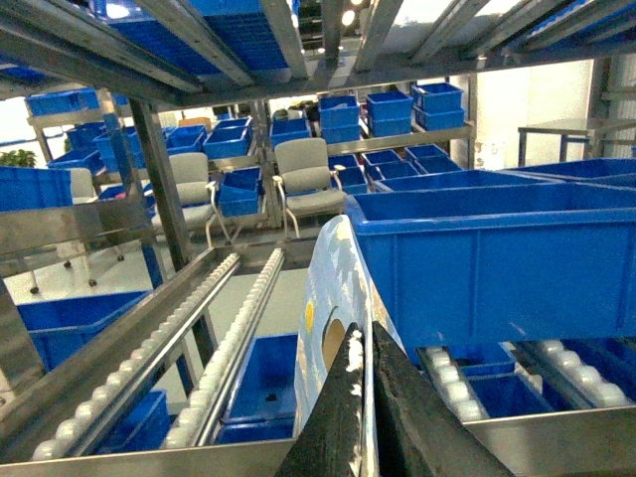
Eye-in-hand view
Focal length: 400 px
In this image, the depth of the spot at pixel 301,77 is roughly 105.6 cm.
In terms of distance to the camera, between the spot at pixel 209,20 and the spot at pixel 606,414 the larger belongs to the spot at pixel 209,20.
The estimated depth of the spot at pixel 463,267 from the camera is 50.2 cm.
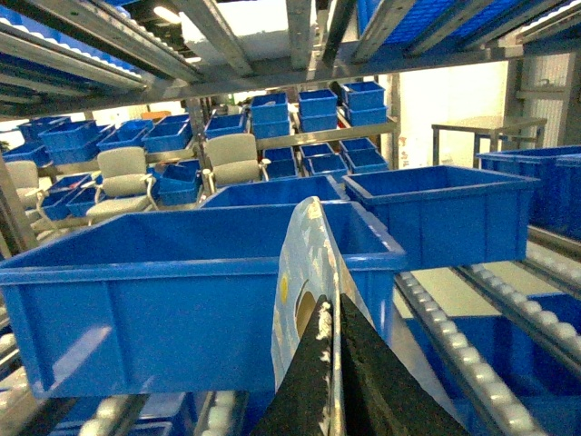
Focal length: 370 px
In this image, the depth of the spot at pixel 416,410 is roughly 6.2 cm.
In terms of distance to the camera, between the spot at pixel 484,54 and the spot at pixel 224,284 the larger belongs to the spot at pixel 484,54.
The estimated depth of the spot at pixel 132,225 from the camera is 73.8 cm.
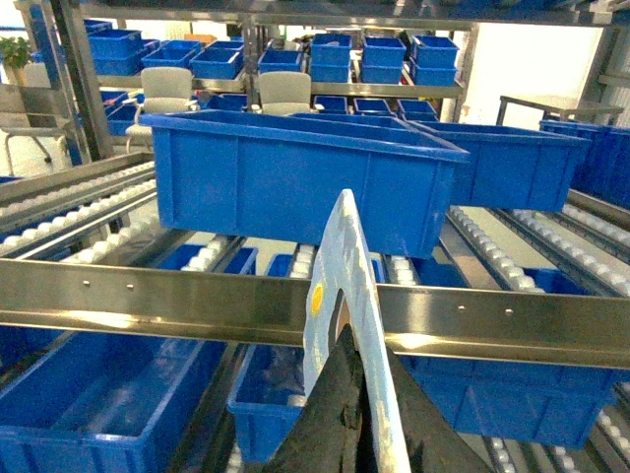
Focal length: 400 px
In this image, the depth of the spot at pixel 157,348 is roughly 118.9 cm.
In terms of distance to the camera, between the spot at pixel 87,204 and the spot at pixel 600,396 the larger belongs to the spot at pixel 87,204.
The estimated depth of the spot at pixel 49,216 from the camera is 88.1 cm.
